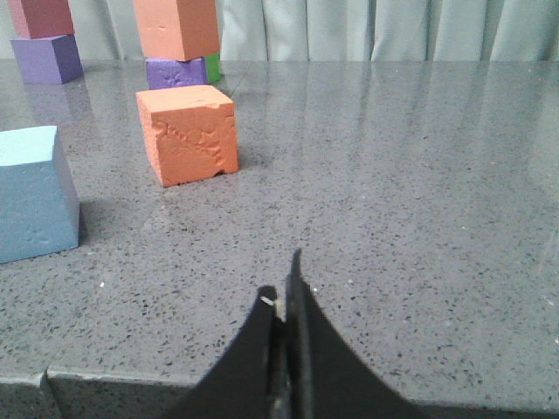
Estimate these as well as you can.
does the orange block @ (189, 128) fall within 50 cm of gripper tips
True or false?
Answer: True
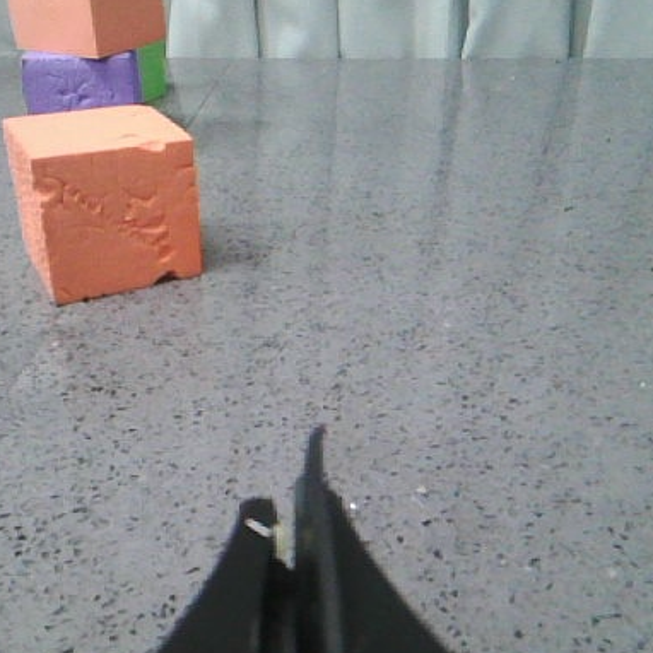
does the orange block @ (105, 182) fall within 10 cm of gripper tips
True or false?
Answer: False
